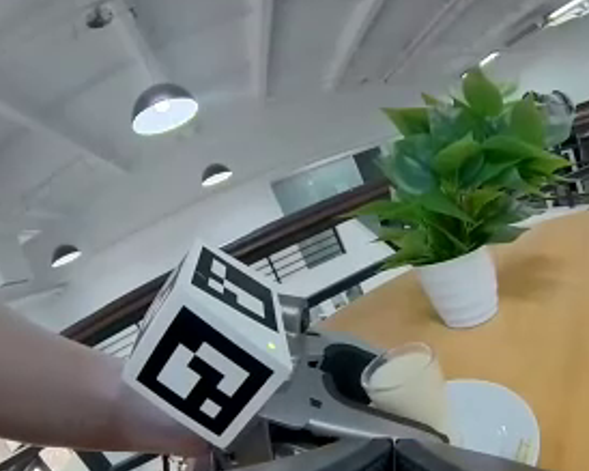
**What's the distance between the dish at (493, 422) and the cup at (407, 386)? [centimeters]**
around 9.0 cm

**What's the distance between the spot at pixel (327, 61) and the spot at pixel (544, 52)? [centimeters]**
around 370.3 cm

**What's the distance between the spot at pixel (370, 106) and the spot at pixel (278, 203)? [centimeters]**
around 240.0 cm

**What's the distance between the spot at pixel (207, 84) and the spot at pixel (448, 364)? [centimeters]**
around 525.2 cm

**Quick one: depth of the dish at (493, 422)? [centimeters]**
around 18.4 cm

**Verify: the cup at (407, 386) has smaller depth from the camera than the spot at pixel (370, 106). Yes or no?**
yes

